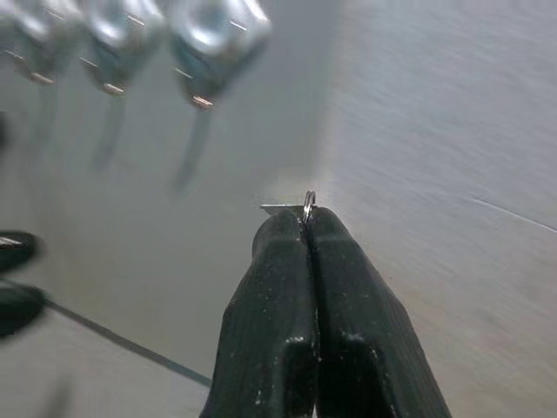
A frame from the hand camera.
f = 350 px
What's the camera depth reading for the spot at (x=389, y=82)? about 132 millimeters
What's the camera depth reading for the spot at (x=119, y=123)? about 191 millimeters
What's the camera depth reading for the spot at (x=204, y=30)? about 162 millimeters
What's the camera depth reading for the spot at (x=233, y=75)? about 159 millimeters
